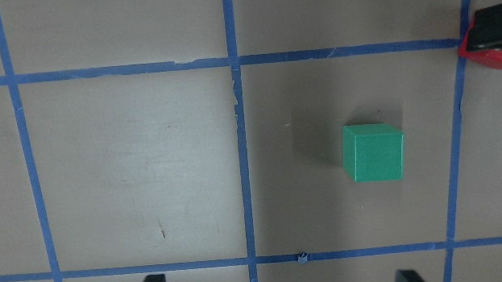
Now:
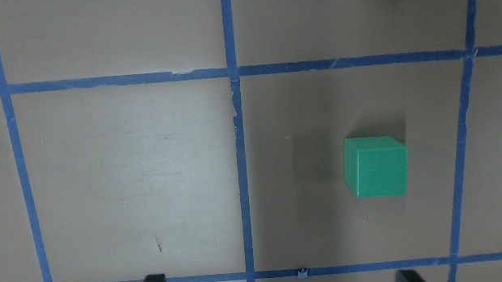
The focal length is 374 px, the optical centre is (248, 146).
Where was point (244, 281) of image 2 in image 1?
[246, 266]
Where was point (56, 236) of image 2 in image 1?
[63, 223]
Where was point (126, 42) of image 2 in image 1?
[129, 32]
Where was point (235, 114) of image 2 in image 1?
[236, 103]
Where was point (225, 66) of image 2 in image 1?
[226, 55]
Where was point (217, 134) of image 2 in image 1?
[218, 122]
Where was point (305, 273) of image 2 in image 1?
[305, 258]
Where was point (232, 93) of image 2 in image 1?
[233, 81]
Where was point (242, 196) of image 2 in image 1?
[244, 182]
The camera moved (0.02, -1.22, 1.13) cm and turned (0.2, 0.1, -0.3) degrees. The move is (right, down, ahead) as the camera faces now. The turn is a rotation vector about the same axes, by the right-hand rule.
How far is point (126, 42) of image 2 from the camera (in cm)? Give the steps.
In image 1: (129, 32)
Lens distortion: small
Corrected for the turn = (129, 32) rotated by (-0.2, -0.1, 0.3) degrees = (129, 33)
Parallax in y = 33 - 42 = -9 px, too small to triangulate
Estimated depth ~ 37.7 cm
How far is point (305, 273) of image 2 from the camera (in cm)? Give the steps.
In image 1: (305, 258)
Lens distortion: small
Corrected for the turn = (305, 258) rotated by (-0.2, -0.1, 0.3) degrees = (304, 260)
Parallax in y = 260 - 273 = -13 px
Pixels from centre = 260 - 146 = 114 px
Depth = (focal length * move down - pixels from centre * move ahead) / parallax = (374 * (-1.22) - 114 * 1.13) / (-13) = (-456.28 - 128.82) / (-13) = -585.1 / (-13) = 45.0 cm
